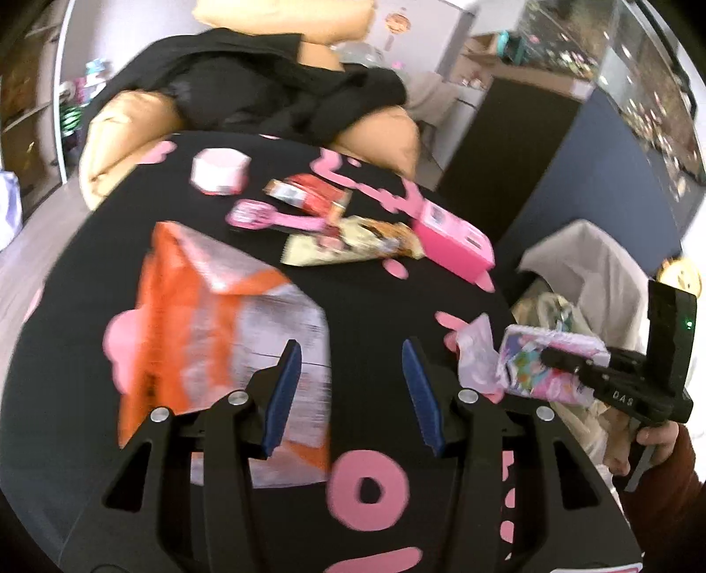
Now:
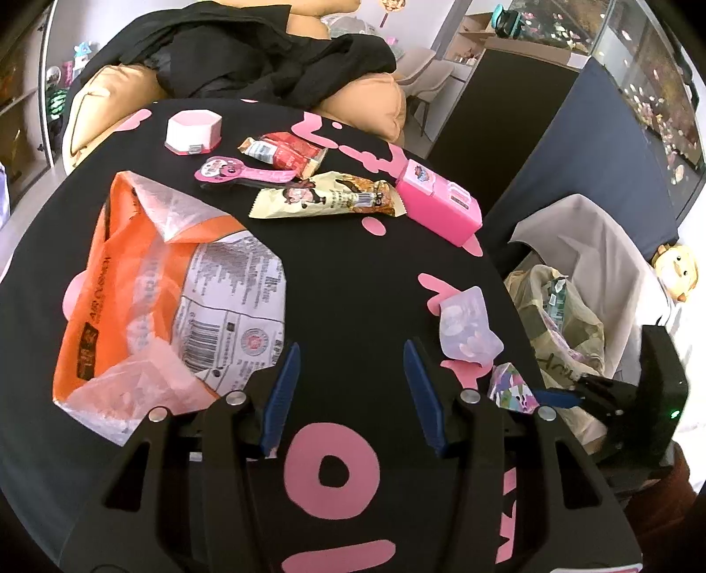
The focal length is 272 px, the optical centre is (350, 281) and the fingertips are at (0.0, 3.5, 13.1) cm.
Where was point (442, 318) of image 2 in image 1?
[458, 353]
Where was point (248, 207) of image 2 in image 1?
[278, 251]
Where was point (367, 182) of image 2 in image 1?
[389, 227]
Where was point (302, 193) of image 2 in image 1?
[333, 241]
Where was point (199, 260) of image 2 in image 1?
[246, 311]
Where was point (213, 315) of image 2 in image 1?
[264, 361]
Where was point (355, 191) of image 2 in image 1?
[380, 237]
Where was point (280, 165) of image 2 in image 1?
[307, 210]
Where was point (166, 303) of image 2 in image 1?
[220, 351]
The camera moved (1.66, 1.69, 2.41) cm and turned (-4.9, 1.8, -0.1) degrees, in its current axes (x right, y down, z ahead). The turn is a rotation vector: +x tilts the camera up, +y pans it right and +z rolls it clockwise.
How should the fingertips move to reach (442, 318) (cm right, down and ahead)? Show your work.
Same point in image 1: (458, 353)
Lens distortion: too large to triangulate
Depth by eye ≈ 22.3 cm
Right of the camera ≈ 7.9 cm
Down from the camera ≈ 3.1 cm
From the fingertips = (right, down, depth) - fingertips = (7.9, 3.1, 22.3) - (0.0, 3.5, 13.1) = (7.9, -0.4, 9.2) cm
Would closing now pinch that exact spot? no
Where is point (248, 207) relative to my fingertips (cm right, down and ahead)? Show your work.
Same point in image 1: (278, 251)
Lens distortion: too large to triangulate
Depth by eye ≈ 22.3 cm
Right of the camera ≈ -9.1 cm
Down from the camera ≈ -6.6 cm
From the fingertips = (right, down, depth) - fingertips = (-9.1, -6.6, 22.3) - (0.0, 3.5, 13.1) = (-9.1, -10.1, 9.2) cm
Would closing now pinch that exact spot? no
